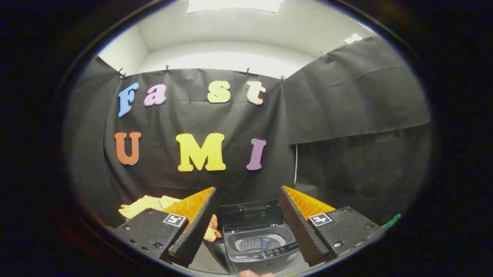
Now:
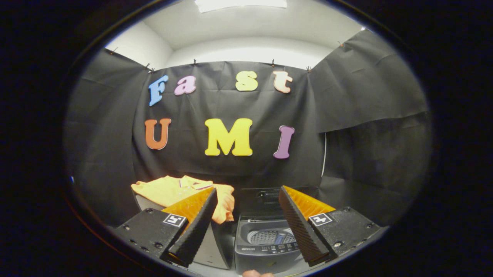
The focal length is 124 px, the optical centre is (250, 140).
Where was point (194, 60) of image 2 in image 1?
[166, 67]
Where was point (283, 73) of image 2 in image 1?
[257, 83]
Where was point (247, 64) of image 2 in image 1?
[220, 72]
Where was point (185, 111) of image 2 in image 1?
[155, 124]
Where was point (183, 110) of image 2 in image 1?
[153, 122]
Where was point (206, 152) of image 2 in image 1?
[179, 168]
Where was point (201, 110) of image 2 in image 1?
[172, 124]
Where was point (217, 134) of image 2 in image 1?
[188, 150]
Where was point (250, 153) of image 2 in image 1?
[223, 167]
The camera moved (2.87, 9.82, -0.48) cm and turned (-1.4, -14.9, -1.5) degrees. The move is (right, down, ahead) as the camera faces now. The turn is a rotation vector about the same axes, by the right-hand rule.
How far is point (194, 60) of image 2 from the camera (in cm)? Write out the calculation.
Match in image 1: (166, 67)
Lens distortion: too large to triangulate
Depth ~ 92.8 cm
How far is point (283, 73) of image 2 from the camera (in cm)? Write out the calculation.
Match in image 1: (257, 83)
Lens distortion: too large to triangulate
Depth ~ 99.1 cm
